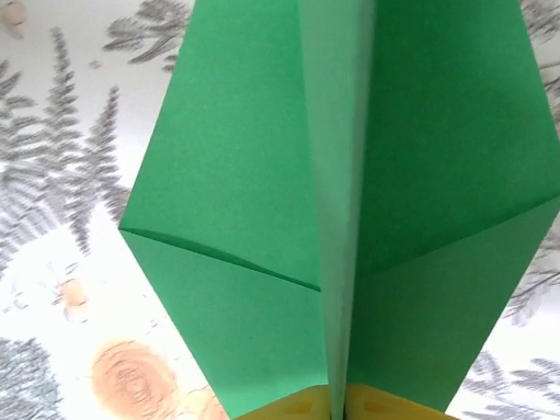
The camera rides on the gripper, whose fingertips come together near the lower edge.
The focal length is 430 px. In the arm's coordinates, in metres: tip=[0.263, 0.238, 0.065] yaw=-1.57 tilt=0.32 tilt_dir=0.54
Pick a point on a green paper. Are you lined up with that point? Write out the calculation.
Green paper: pixel (264, 248)
Where the gripper would land: (362, 317)
Gap right in the image ~ -0.017 m
Gap up in the image ~ 0.033 m
Image right, in the arm's axes = (cos(yaw), sin(yaw)) = (cos(-1.57), sin(-1.57)) = (0.001, -1.000)
Image up, in the arm's axes = (-sin(yaw), cos(yaw)) = (1.000, 0.001)
Move = gap right * image right + gap up * image up = -0.017 * (0.001, -1.000) + 0.033 * (1.000, 0.001) = (0.033, 0.017) m
Target = tip + move = (0.263, 0.238) + (0.033, 0.017) = (0.296, 0.255) m
Distance to move = sqrt(0.033**2 + 0.017**2) = 0.037 m
Lined up (within 0.02 m)? 0.037 >= 0.02, so no
